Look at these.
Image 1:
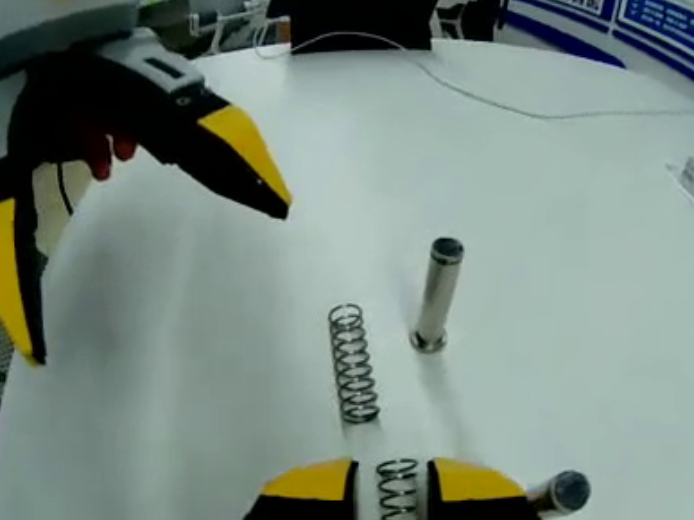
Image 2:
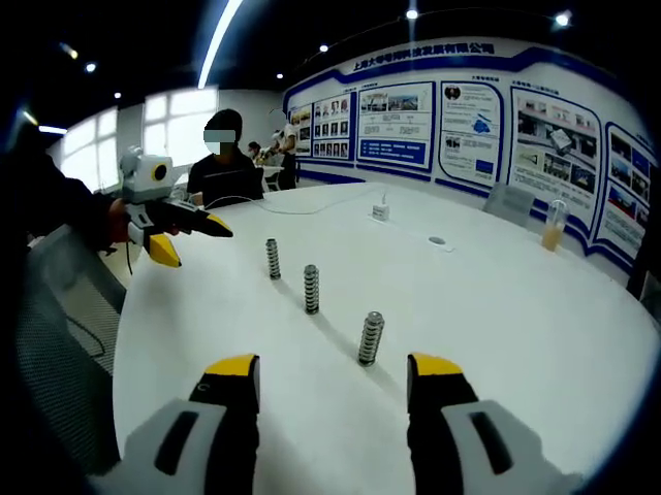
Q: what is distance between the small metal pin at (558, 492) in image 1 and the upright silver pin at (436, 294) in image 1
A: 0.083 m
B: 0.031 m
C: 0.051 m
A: A
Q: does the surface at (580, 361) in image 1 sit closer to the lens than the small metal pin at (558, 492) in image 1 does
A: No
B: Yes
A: A
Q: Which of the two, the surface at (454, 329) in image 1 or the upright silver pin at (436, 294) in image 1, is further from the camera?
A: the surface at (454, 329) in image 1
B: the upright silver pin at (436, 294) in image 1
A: A
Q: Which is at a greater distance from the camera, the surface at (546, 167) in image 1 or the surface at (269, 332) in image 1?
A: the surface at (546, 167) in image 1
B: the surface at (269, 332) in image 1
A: A
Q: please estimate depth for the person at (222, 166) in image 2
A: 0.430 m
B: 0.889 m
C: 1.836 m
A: B
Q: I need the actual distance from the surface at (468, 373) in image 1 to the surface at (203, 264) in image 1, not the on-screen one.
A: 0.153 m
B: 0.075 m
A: A
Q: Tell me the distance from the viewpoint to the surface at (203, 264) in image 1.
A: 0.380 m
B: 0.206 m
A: B
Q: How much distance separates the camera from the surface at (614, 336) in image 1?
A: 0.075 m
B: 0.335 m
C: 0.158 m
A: C
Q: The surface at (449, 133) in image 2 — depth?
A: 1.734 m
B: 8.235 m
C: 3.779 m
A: A
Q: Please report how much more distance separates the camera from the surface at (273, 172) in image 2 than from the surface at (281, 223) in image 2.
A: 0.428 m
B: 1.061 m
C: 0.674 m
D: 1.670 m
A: D
